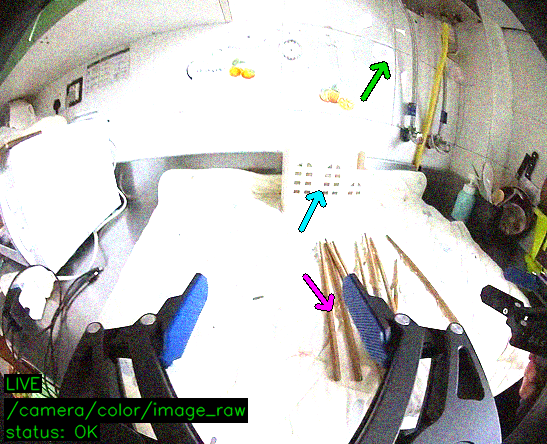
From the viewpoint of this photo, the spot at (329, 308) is 240 millimeters away.
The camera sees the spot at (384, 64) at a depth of 410 millimeters.
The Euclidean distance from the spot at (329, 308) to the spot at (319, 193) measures 258 millimeters.
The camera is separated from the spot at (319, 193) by 436 millimeters.
